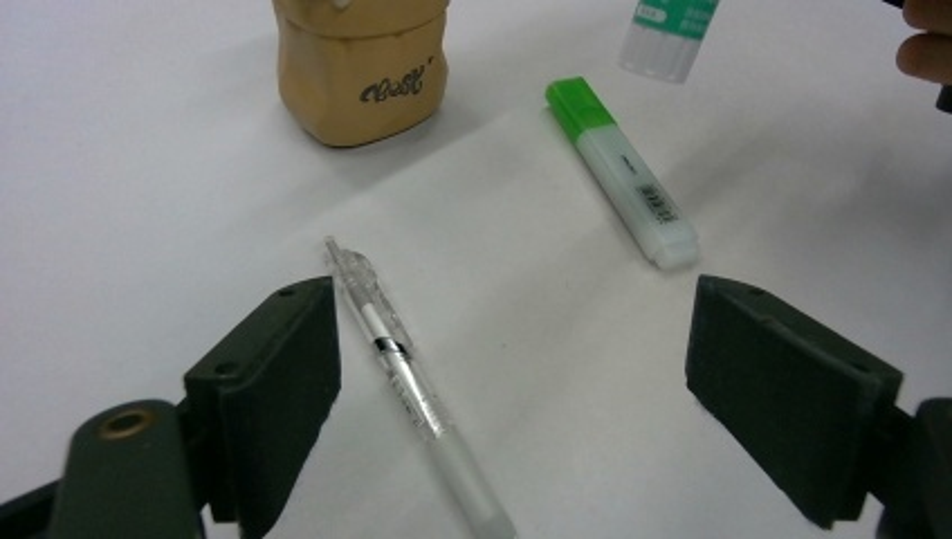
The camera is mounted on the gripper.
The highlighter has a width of 1 inch.
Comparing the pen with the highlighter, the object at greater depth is the highlighter.
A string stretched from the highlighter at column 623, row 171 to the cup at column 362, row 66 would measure 5 inches.
